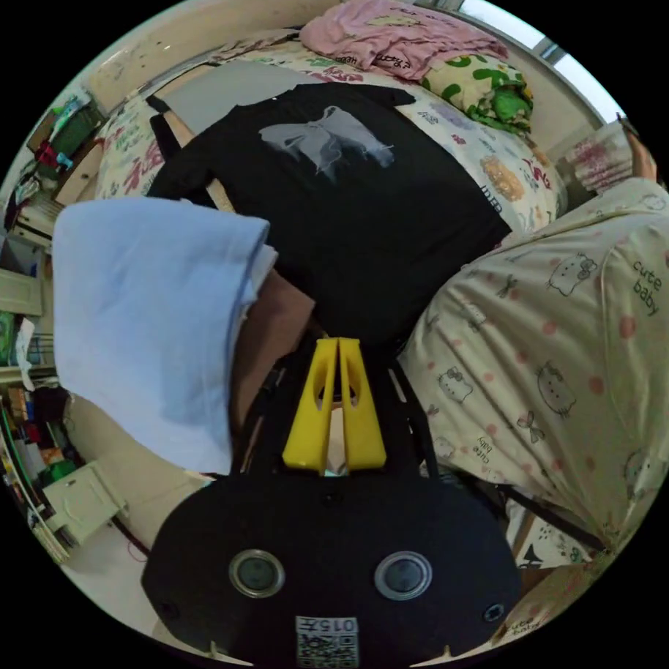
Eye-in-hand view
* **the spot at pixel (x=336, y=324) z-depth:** 39cm
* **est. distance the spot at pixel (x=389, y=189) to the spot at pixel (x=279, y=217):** 26cm
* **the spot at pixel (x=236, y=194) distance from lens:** 38cm
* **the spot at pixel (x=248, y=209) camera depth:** 38cm
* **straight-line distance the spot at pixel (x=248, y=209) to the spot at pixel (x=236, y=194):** 6cm
